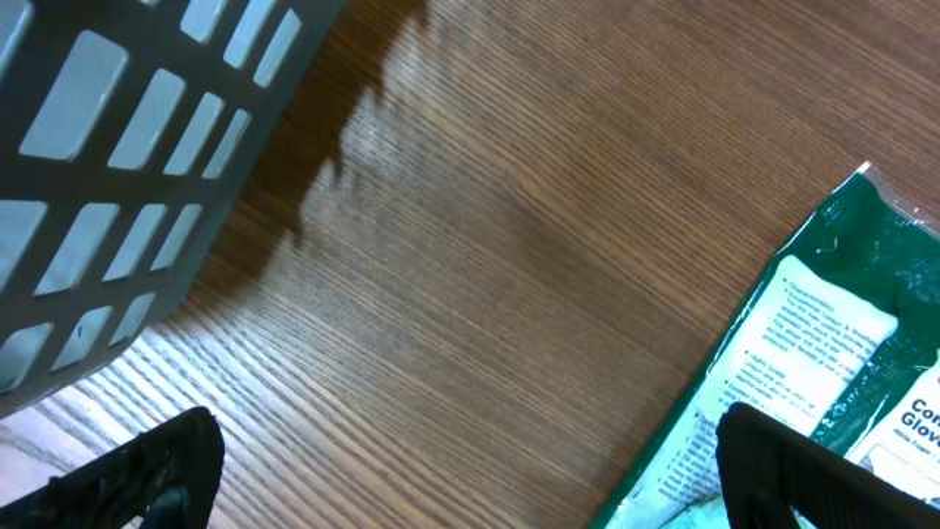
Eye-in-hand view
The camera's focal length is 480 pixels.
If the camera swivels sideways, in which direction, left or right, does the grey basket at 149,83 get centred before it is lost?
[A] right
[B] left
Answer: B
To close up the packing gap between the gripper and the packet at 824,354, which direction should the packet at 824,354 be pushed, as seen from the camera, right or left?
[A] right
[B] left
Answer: B
